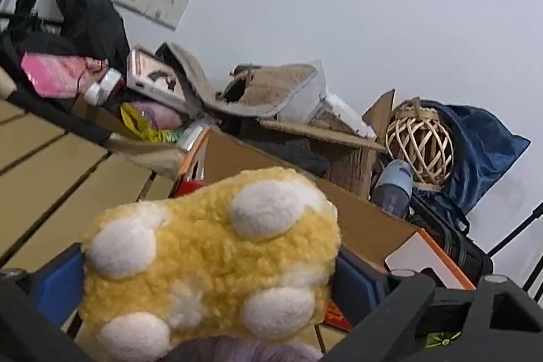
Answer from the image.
Operator: Does the plush toy @ (237, 257) have a width larger than 9.9 cm?
Options: Yes | No
Robot: No
Operator: Please tell me the depth of the plush toy @ (237, 257) as seen from the camera.
Options: 22 cm | 6 cm | 12 cm
Robot: 12 cm
